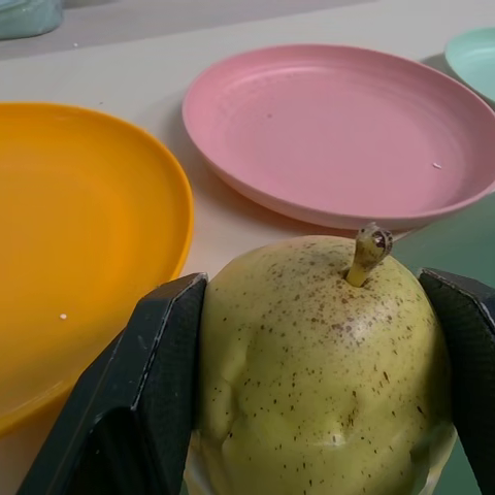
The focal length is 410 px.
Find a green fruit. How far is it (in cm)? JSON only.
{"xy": [325, 397], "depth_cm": 6.9}
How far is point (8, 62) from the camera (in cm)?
32.2
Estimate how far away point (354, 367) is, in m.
0.07
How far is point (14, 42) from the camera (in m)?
0.35
